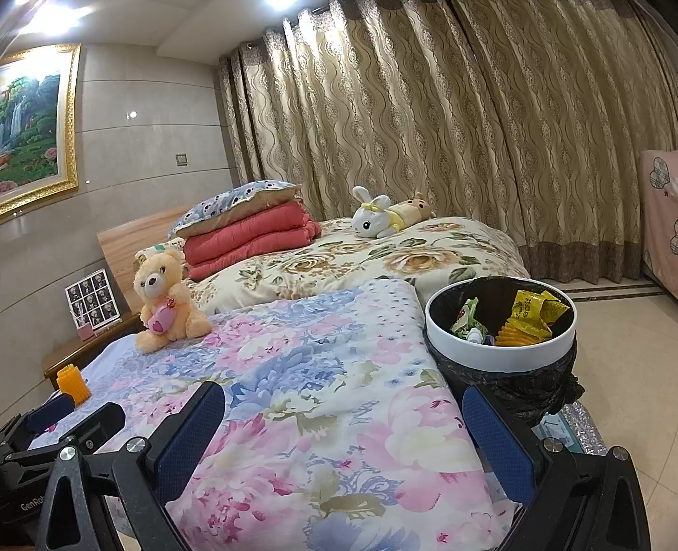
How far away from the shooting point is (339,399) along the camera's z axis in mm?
278

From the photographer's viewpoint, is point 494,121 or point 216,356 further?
point 494,121

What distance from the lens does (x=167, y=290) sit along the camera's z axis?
0.54 meters

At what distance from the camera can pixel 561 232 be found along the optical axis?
1.30 metres

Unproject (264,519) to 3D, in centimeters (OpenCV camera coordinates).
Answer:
(-5.6, 17.7, 14.8)

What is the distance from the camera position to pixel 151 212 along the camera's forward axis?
1446 mm

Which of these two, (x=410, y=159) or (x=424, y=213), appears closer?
(x=424, y=213)

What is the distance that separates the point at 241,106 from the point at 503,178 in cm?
188.0

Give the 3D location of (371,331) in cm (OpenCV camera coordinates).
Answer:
(4.7, 8.1, 40.6)

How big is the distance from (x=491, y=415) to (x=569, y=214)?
5.913 ft

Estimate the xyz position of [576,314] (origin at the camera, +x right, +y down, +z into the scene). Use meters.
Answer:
(0.276, 0.038, 0.245)

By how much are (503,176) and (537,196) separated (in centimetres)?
25.4

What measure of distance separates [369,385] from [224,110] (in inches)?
96.53

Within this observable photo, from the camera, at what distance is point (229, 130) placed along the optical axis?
6.499ft

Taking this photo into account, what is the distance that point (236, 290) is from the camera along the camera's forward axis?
2.852ft

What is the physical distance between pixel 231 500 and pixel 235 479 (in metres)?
0.02

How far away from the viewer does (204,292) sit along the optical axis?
0.97 meters

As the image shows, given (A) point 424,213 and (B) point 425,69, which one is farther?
(B) point 425,69

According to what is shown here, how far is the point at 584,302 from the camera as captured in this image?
110.4cm

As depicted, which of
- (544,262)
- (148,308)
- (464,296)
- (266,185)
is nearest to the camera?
(464,296)

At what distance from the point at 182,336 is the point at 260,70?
2098 millimetres

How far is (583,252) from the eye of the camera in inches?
49.44

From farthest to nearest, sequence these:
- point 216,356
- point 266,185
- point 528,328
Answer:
point 266,185 > point 216,356 > point 528,328
